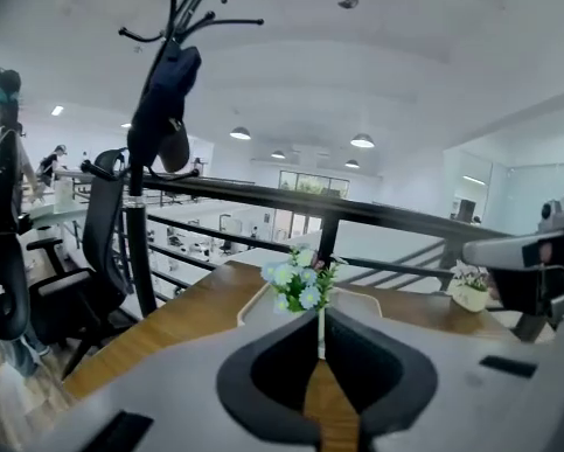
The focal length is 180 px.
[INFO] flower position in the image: (301, 282)
